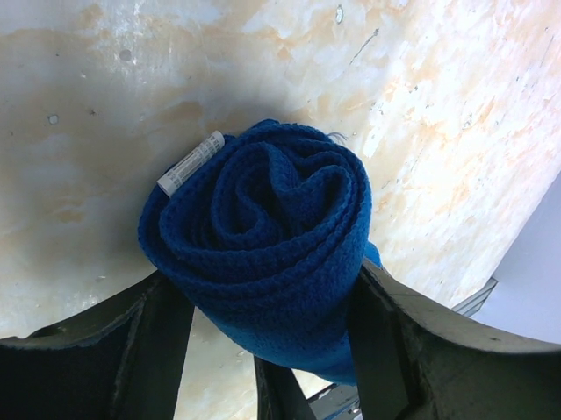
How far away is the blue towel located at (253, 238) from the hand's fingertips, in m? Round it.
Approx. 0.04 m
